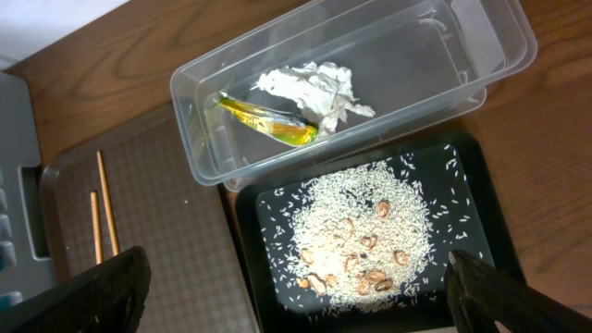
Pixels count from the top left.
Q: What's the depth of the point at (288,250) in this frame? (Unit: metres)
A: Somewhere near 0.372 m.
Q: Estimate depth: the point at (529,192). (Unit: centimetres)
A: I'd estimate 31.3 cm.
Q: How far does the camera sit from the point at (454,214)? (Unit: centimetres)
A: 32.8 cm from the camera.
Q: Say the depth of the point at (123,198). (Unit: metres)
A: Approximately 0.442 m.
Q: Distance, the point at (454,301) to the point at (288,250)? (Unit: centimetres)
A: 29.4 cm
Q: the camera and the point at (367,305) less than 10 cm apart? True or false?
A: False
